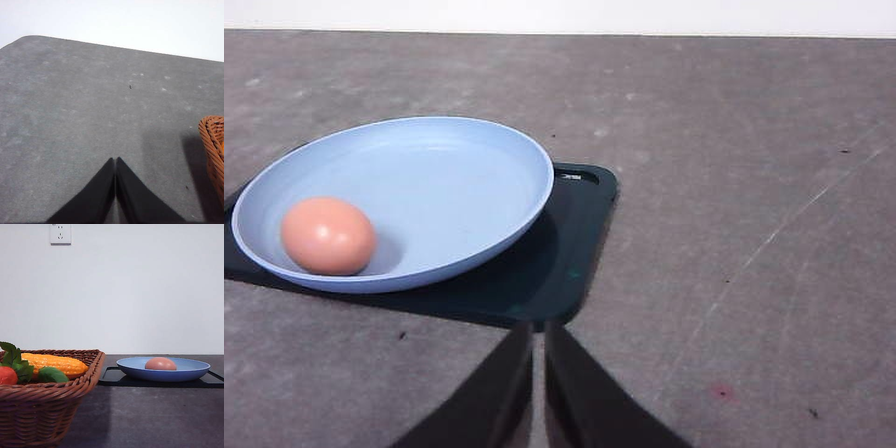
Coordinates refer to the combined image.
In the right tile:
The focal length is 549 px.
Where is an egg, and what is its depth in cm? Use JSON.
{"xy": [328, 235], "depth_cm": 29.7}
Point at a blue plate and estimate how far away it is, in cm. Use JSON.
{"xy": [454, 175], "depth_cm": 40.8}
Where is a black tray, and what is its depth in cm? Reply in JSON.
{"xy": [556, 266], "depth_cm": 32.1}
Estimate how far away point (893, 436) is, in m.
0.23
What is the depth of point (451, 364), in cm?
27.1
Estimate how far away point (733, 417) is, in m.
0.24
